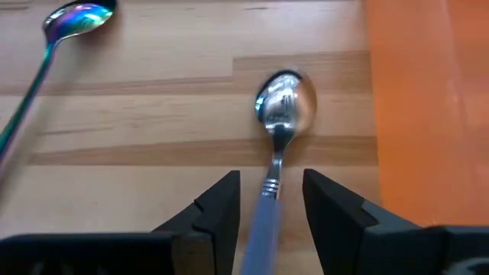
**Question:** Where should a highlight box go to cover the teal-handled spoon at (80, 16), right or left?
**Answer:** Left.

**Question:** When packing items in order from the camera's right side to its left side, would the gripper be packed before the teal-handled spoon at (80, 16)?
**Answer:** Yes.

